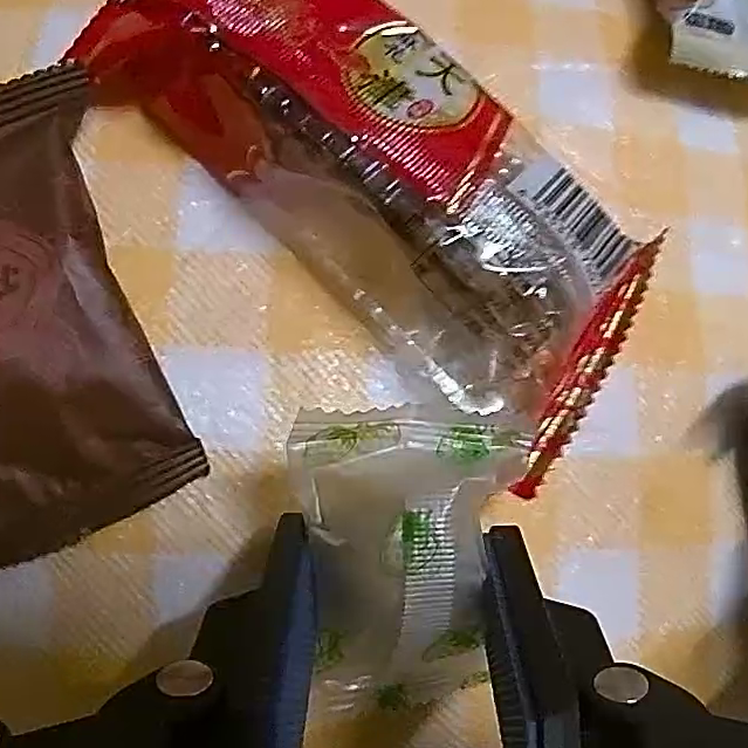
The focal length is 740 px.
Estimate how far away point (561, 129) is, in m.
0.163
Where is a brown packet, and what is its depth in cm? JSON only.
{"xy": [67, 431], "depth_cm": 11.7}
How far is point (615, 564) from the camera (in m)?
0.143
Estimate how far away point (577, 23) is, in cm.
17.2
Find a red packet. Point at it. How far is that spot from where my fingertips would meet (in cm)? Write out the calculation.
Where the fingertips would meet: at (396, 547), depth ~ 13.1 cm
Red packet: at (352, 135), depth ~ 12.1 cm
Ahead = object depth - fingertip depth = 12.1 - 13.1 = -1.0 cm
Right of the fingertips ~ -0.7 cm
Down from the fingertips ~ -7.2 cm
Distance = sqrt(ahead**2 + right**2 + down**2) = sqrt((-1.0)**2 + (-0.7)**2 + (-7.2)**2) = 7.3 cm
